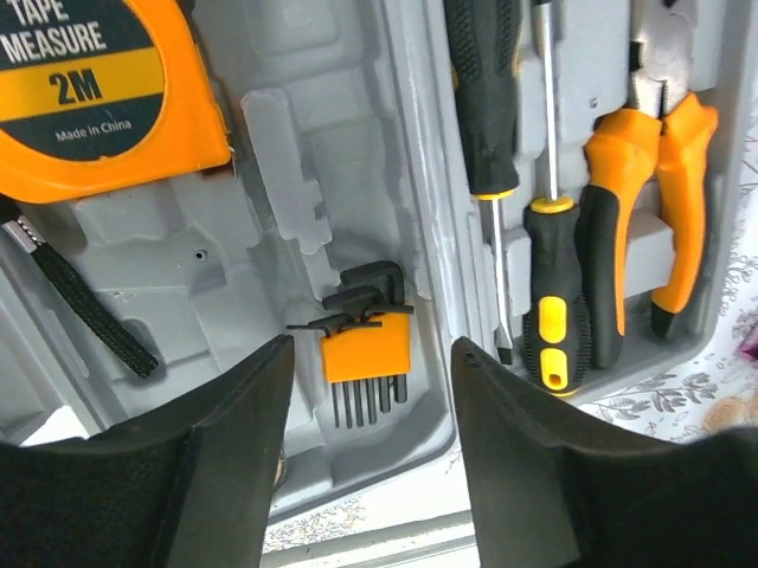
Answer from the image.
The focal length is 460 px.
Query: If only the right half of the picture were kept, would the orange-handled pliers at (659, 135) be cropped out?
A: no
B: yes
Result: A
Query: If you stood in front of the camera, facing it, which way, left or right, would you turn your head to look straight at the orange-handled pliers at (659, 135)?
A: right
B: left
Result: B
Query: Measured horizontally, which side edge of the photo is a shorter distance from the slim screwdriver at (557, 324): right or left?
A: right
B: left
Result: A
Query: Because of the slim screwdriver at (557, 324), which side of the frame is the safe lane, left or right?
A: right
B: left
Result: B
